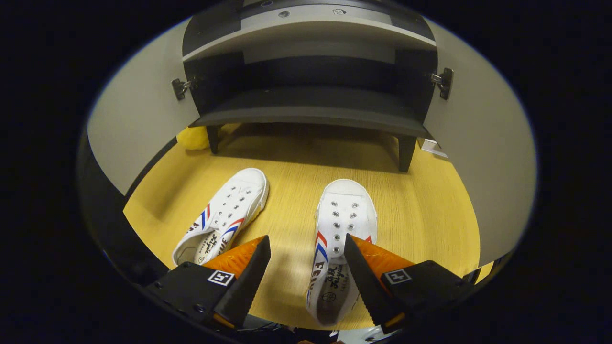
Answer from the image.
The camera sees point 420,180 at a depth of 257 millimeters.
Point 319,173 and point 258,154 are 147 millimeters apart.
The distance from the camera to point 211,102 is 275 millimeters.
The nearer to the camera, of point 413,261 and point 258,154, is point 413,261.
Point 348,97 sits 270 millimeters from the camera.
